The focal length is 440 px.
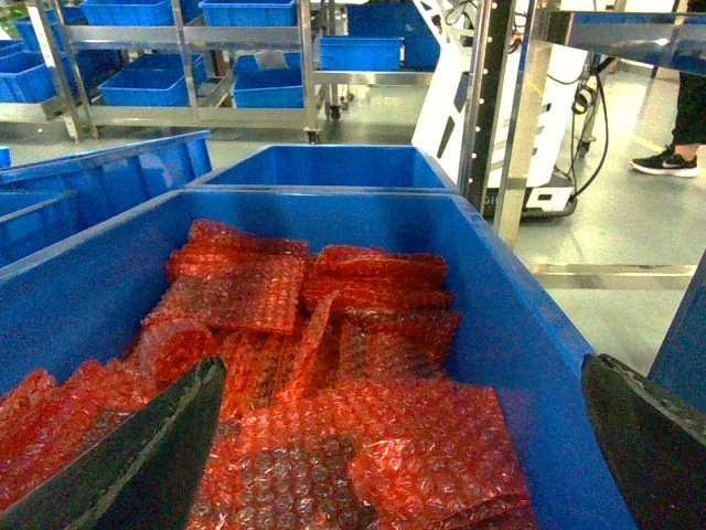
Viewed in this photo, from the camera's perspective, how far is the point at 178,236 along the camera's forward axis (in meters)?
0.514

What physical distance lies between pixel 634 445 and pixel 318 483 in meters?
0.188

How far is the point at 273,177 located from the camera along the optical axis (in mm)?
969

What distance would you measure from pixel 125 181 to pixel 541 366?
668 mm

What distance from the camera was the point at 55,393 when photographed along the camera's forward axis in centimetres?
26.8

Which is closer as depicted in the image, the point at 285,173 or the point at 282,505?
the point at 282,505

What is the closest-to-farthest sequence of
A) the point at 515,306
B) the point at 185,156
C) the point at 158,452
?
the point at 158,452 < the point at 515,306 < the point at 185,156

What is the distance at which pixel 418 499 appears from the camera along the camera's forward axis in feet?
0.720

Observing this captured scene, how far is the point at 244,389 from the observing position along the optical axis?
1.064 ft

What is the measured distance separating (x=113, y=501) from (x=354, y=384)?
0.794 ft

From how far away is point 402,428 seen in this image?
256 mm

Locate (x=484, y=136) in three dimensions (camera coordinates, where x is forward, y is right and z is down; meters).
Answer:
(0.780, 0.221, -0.241)

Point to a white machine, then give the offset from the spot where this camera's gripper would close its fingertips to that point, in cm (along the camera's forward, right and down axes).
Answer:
(444, 91), offset (145.1, 28.8, -66.2)

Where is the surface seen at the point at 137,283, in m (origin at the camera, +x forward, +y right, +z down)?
(0.429, -0.216, 0.010)

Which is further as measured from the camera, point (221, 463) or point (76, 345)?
point (76, 345)

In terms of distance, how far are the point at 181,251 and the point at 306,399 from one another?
28.0 centimetres

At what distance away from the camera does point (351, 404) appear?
278mm

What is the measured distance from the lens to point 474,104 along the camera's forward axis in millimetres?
755
